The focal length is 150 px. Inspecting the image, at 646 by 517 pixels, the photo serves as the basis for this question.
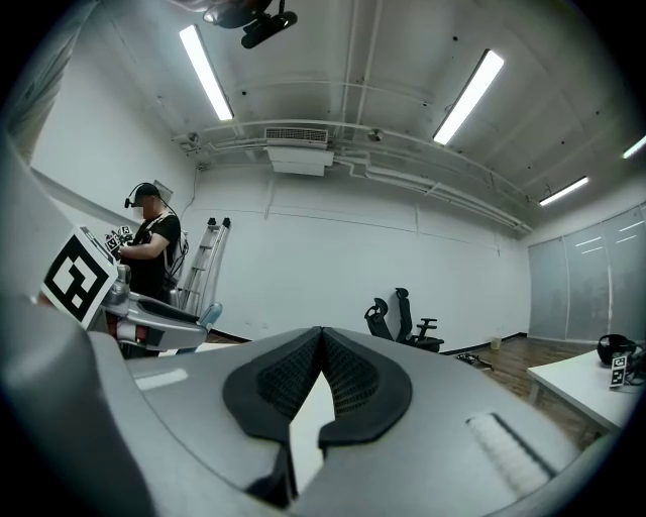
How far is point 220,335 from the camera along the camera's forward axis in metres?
1.95

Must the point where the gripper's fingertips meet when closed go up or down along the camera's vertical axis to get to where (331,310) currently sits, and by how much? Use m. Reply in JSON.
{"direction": "down", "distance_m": 0.718}

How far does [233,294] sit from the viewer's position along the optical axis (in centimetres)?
211.6

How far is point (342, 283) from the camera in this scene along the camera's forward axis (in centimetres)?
219.6

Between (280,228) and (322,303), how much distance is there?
1327 millimetres

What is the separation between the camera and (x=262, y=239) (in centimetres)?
231.8

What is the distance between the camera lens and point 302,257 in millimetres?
2265

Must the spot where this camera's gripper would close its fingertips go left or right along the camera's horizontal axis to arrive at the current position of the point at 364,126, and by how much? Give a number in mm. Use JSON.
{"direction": "right", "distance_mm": 514}

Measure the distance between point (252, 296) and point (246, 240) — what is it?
88.9 centimetres

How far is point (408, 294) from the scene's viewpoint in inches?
81.96

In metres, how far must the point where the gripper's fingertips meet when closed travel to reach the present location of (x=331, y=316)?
2.14

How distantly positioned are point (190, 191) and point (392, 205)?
4.00 m

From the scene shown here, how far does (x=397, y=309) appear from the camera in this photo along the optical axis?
2111mm

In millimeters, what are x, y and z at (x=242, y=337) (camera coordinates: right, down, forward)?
(-1194, 1216, 1978)

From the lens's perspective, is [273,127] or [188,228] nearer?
[273,127]

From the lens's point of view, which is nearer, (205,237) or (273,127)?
(273,127)

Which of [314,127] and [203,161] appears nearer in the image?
[314,127]

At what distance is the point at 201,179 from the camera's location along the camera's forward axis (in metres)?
2.61

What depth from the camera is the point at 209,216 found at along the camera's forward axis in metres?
2.40

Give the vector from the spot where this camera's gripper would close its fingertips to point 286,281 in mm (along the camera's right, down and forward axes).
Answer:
(-526, 307, 2079)

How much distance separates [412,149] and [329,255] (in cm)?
228.6

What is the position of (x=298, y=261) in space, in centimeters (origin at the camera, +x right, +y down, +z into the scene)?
(-36.3, 6.5, 225.5)

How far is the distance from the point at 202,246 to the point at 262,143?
77.37 inches

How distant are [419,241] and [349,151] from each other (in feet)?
6.04

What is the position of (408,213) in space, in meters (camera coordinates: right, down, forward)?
(1.533, -0.772, 2.467)
